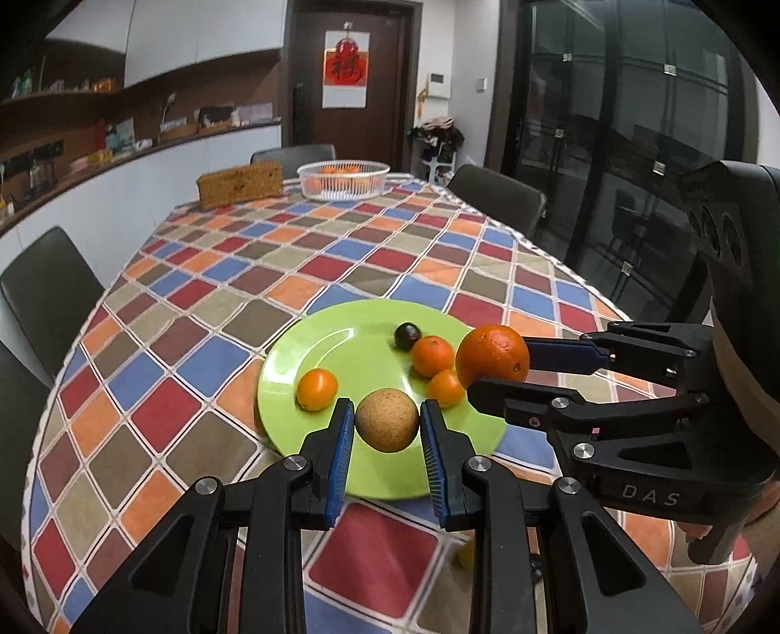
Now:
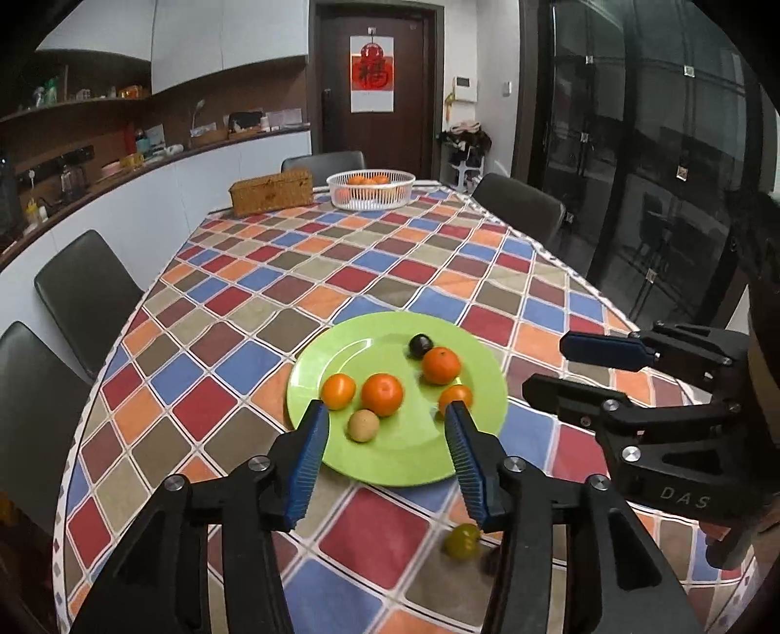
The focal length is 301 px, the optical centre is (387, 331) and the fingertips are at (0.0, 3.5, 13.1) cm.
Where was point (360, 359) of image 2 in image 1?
[341, 351]
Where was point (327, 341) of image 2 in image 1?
[302, 333]
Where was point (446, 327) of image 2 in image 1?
[433, 315]
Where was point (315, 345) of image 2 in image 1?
[288, 337]
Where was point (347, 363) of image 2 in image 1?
[326, 356]
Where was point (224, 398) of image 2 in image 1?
[187, 401]
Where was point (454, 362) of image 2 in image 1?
[447, 352]
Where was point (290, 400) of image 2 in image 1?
[261, 401]
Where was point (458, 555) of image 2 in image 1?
[468, 568]
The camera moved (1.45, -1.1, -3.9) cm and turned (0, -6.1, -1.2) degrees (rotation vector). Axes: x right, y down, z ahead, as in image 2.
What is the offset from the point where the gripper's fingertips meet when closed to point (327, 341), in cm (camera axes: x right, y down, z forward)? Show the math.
In image 1: (302, 333)
Lens distortion: small
With the camera's turn undone = (302, 333) rotated by (0, 6.1, 1.2) degrees = (336, 332)
Parallax in x = 336 − 327 = 9 px, too small to triangulate
Depth ≈ 34.0 cm
Right of the camera = (x − centre x) × depth / focal length = (327 − 387) × 34.0 / 301 = -6.8 cm
Down from the camera = (y − centre y) × depth / focal length = (341 − 331) × 34.0 / 301 = 1.1 cm
From the fingertips = (right, down, depth) − fingertips = (-6.8, 1.1, 34.0) − (0.0, 3.5, 13.1) = (-6.8, -2.4, 20.9) cm
Would closing now pinch that exact spot? no
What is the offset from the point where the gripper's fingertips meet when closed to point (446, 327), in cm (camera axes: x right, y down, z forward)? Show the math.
In image 1: (433, 315)
Lens distortion: small
With the camera's turn undone = (433, 315) rotated by (0, 6.1, 1.2) degrees = (467, 316)
Parallax in x = 467 − 446 = 21 px
Pixels from centre = 467 − 387 = 80 px
Depth = (focal length × move right − pixels from centre × move ahead) / parallax = (301 × 1.45 − 80 × (-3.9)) / 21 = (436.45 − (-312)) / 21 = 748.45 / 21 = 35.6 cm
Right of the camera = (x − centre x) × depth / focal length = (446 − 387) × 35.6 / 301 = 7.0 cm
Down from the camera = (y − centre y) × depth / focal length = (327 − 331) × 35.6 / 301 = -0.5 cm
From the fingertips = (right, down, depth) − fingertips = (7.0, -0.5, 35.6) − (0.0, 3.5, 13.1) = (7.0, -4.0, 22.5) cm
Would closing now pinch that exact spot? no
